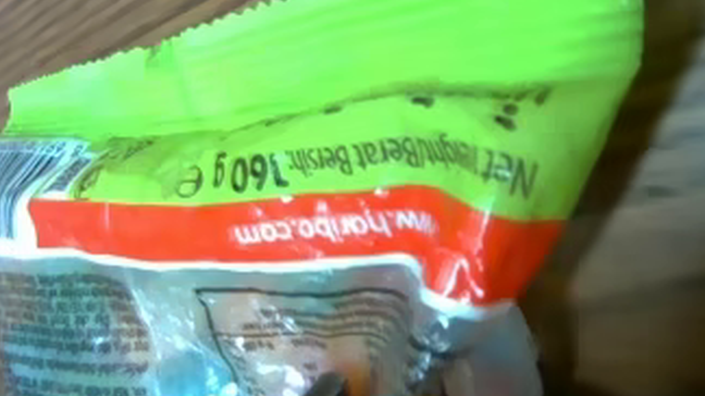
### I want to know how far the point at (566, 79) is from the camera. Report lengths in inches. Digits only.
2.9

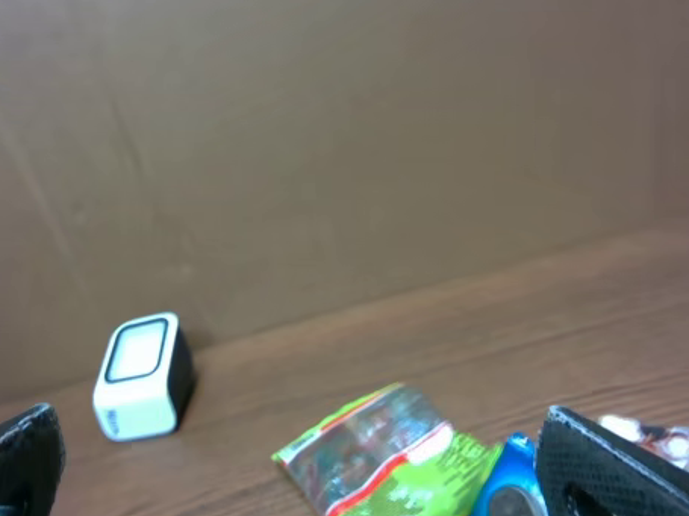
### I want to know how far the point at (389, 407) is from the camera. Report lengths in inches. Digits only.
17.1

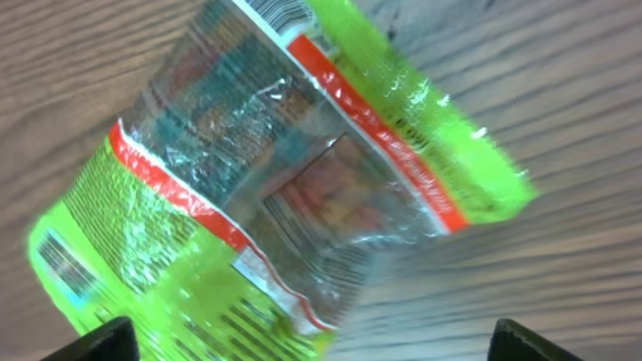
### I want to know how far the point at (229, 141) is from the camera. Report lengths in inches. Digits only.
6.5

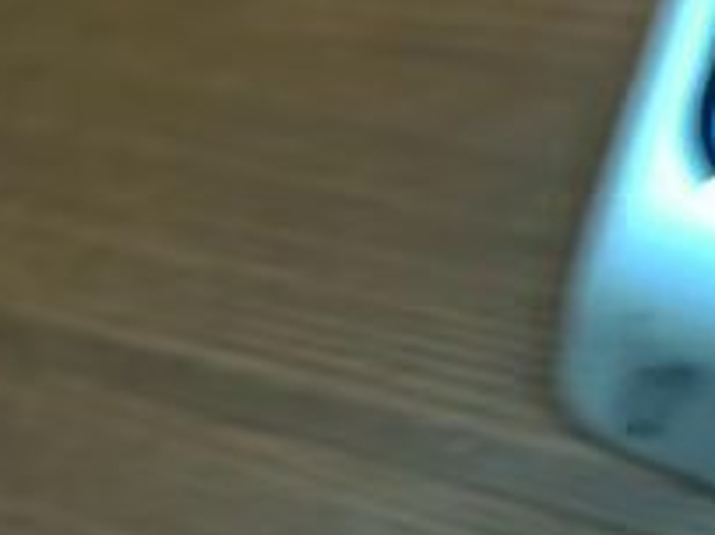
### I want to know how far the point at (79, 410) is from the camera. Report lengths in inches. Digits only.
9.2

